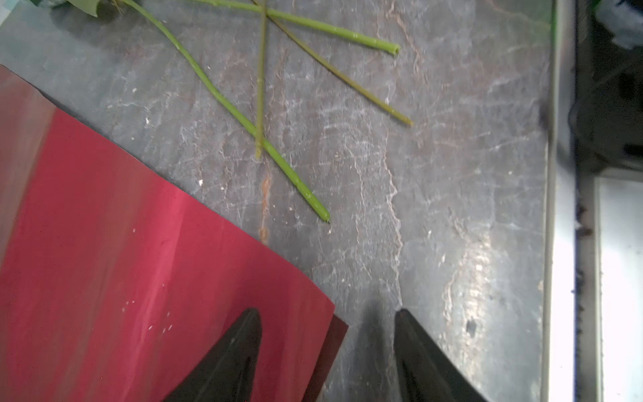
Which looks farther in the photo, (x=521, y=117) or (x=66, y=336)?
(x=66, y=336)

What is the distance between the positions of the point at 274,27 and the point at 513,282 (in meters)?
0.25

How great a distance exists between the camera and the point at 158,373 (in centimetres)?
13.7

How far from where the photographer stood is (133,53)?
0.798ft

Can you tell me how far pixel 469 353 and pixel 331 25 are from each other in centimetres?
22.7

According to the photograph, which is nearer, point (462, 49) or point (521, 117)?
point (521, 117)

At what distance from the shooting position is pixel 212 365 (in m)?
0.06

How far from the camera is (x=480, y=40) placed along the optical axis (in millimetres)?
154

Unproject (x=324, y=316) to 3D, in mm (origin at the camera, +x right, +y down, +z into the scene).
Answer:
(-1, 63, 124)

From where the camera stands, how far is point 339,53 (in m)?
0.18

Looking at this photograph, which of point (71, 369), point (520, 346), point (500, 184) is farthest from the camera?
point (71, 369)

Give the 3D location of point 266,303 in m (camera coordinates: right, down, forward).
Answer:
(-0.035, 0.061, 0.133)

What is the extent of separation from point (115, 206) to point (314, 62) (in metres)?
0.20

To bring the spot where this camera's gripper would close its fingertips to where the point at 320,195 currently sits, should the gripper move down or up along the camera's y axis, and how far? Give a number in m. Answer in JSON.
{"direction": "up", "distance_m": 0.050}

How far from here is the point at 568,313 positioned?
0.337 feet

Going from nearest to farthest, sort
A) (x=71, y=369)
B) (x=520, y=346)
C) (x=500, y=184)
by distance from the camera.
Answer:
1. (x=520, y=346)
2. (x=500, y=184)
3. (x=71, y=369)

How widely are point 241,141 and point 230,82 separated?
0.06 meters

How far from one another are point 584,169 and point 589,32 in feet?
0.27

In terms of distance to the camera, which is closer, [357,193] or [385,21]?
[357,193]

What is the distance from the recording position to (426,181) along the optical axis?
135 millimetres

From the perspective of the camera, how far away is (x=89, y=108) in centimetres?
23.1

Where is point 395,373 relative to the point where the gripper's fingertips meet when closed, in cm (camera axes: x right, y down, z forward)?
(3.5, 3.2, 1.7)

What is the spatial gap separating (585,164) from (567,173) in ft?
0.04

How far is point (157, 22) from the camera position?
24.2cm

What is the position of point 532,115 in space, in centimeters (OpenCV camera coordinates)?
(12.2, -4.3, 13.2)

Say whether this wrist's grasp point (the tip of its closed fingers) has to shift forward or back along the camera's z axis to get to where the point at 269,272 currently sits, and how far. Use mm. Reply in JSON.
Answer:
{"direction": "forward", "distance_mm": 44}

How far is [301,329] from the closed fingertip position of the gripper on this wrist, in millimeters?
38
